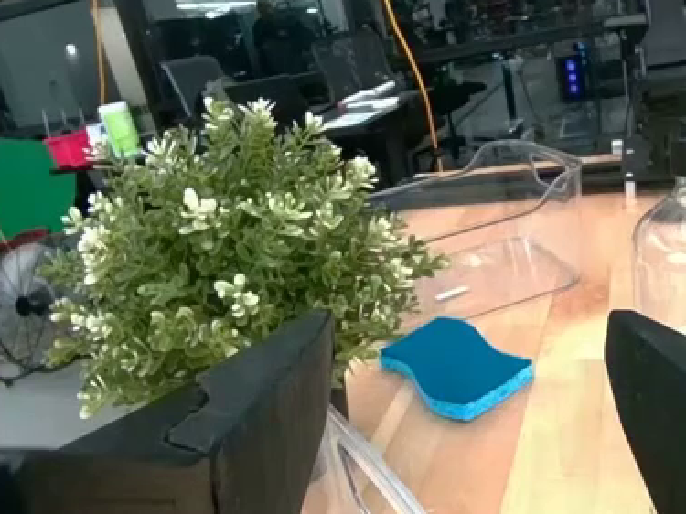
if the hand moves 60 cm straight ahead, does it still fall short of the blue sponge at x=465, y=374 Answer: no
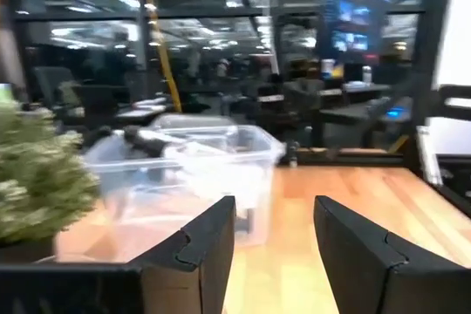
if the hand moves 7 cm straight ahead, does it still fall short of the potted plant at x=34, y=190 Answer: yes
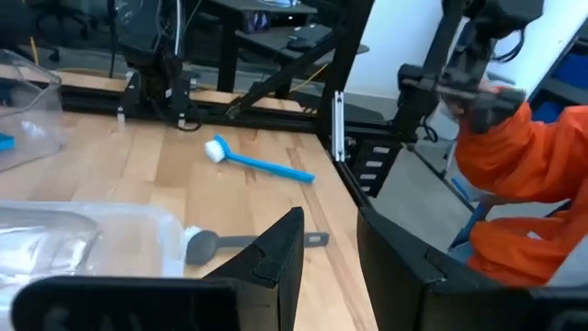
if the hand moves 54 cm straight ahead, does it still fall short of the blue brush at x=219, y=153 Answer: no
